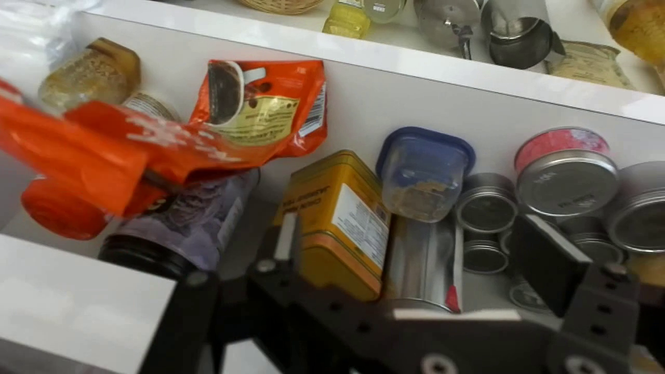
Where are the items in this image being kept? In white shelving or drawers
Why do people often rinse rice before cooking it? Rinsing washes off surface starch, so the cooked grains stick together less.
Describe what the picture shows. Dark gripper parts are in front of a crinkled orange-red packet, a yellow tin, a small tub with a blue lid and several round metal tins, with more kitchen items above them.
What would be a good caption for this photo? A robot gripper reaches toward an assortment of tins, jars and packets.
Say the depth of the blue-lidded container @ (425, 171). 30.5 cm
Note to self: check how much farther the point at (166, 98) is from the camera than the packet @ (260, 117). 7.7 cm
